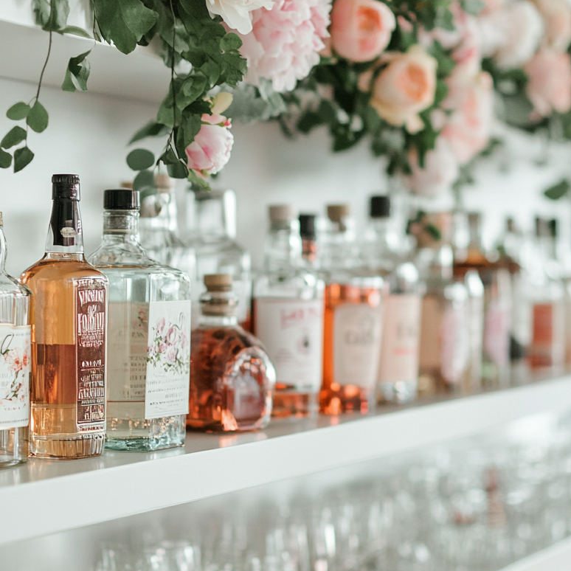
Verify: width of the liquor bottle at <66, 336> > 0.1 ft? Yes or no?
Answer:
Yes.
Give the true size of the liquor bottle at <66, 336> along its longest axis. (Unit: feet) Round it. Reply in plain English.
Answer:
The physical length of the liquor bottle at <66, 336> comes to roughly 1 ft.
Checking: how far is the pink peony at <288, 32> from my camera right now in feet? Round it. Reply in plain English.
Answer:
The pink peony at <288, 32> has a depth from the camera of 6 ft.
